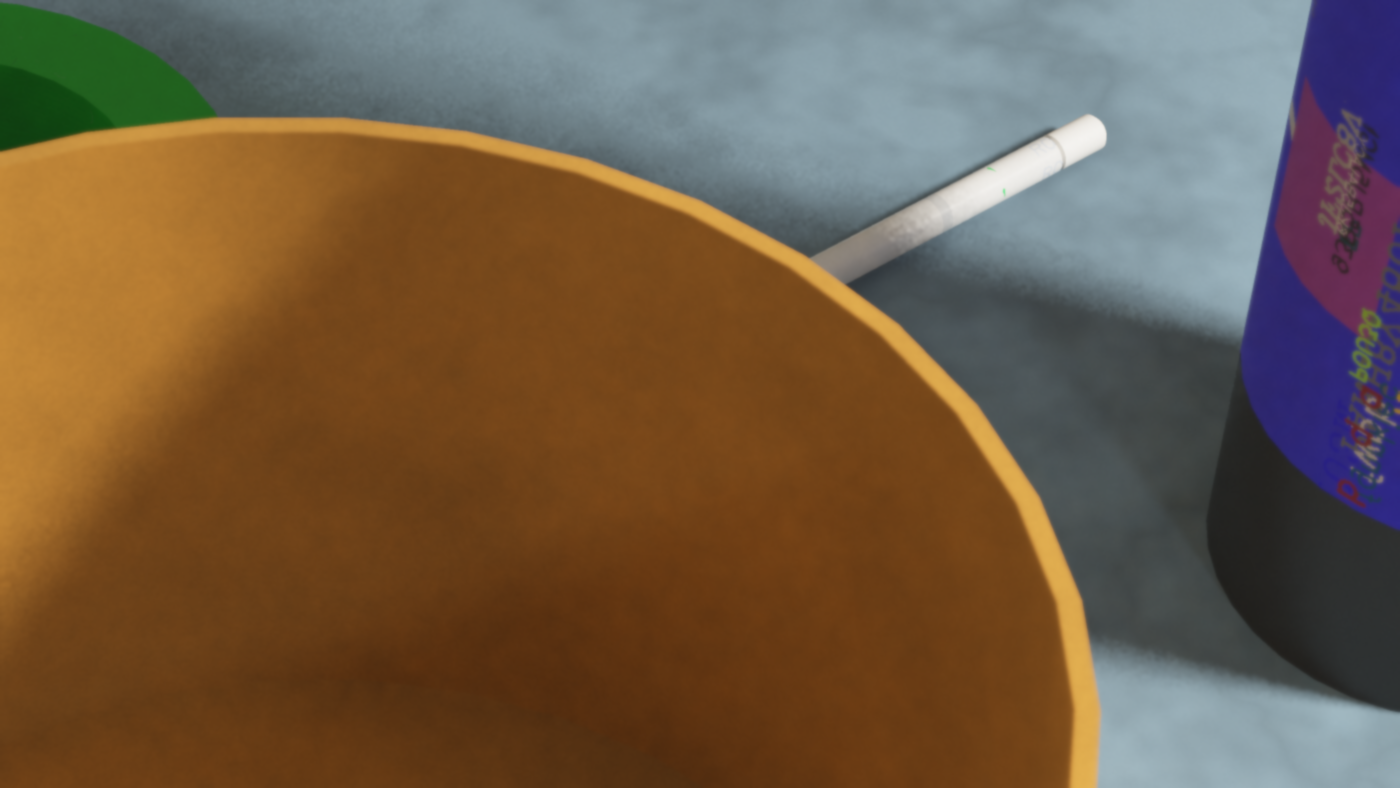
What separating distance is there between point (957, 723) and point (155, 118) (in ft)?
0.633

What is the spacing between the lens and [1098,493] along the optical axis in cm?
58.3

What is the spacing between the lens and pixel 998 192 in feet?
2.069

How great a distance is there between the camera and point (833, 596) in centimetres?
47.8

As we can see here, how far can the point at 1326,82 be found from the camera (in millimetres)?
493

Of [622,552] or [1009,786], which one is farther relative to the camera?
[622,552]

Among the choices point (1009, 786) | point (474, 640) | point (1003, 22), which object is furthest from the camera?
point (1003, 22)

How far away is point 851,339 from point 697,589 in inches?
2.70

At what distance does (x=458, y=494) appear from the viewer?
0.510m

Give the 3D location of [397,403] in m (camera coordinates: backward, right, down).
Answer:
(-0.499, -0.044, 0.001)

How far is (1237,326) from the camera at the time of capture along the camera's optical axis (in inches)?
24.18

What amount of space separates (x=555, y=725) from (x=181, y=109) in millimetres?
125

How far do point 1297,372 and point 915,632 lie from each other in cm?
9.5

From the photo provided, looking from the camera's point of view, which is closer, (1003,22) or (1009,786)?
(1009,786)

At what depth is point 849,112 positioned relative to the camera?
65.3 centimetres

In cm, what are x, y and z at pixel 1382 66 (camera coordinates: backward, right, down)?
(-47.7, 9.6, -4.6)

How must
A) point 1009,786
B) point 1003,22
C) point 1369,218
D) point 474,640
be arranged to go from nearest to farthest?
point 1009,786 → point 1369,218 → point 474,640 → point 1003,22

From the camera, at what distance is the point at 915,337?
0.609 metres

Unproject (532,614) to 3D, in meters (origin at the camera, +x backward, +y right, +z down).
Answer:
(-0.523, -0.026, 0.034)

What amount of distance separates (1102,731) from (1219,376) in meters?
0.088

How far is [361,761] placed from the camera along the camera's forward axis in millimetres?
529

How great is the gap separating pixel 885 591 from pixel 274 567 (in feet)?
0.354

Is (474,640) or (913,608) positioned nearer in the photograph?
(913,608)
